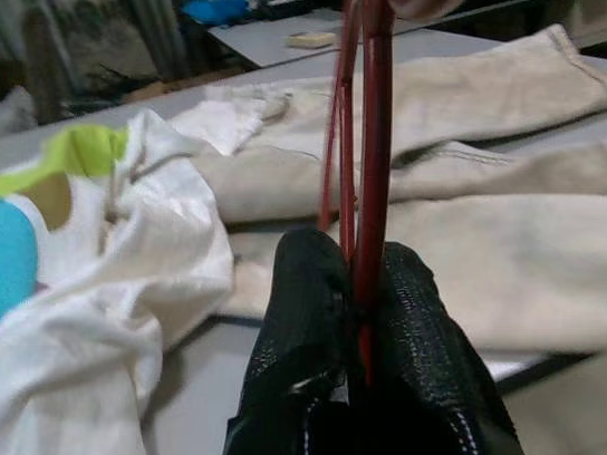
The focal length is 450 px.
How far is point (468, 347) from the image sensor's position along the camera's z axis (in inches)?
2.57

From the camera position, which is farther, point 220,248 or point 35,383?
point 220,248

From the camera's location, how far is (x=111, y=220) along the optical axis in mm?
250

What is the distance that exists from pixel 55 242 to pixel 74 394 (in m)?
0.081

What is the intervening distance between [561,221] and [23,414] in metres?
0.235

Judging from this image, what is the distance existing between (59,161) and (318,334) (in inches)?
9.69

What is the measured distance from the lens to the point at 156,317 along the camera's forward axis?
0.203 m

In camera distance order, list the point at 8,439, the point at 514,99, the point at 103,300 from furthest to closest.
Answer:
the point at 514,99 > the point at 103,300 > the point at 8,439

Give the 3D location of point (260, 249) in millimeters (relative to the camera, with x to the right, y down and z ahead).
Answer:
(-27, 14, 282)

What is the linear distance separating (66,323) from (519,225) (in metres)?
0.205

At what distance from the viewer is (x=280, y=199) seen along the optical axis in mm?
276

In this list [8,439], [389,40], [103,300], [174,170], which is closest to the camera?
[389,40]

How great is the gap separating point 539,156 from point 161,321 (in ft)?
0.725

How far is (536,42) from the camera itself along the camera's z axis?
0.506m

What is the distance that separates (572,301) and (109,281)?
201 mm

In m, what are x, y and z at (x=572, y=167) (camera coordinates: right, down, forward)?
(0.151, -0.033, 0.250)

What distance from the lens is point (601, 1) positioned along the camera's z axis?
0.924 meters

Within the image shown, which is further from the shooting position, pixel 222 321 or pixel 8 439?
pixel 222 321

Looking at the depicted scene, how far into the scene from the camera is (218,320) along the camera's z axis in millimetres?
243

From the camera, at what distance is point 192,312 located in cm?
22.2

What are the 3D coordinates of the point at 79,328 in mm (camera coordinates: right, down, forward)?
(-80, 36, 163)

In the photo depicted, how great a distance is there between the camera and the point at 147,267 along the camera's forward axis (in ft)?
0.685

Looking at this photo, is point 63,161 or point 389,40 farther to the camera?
point 63,161
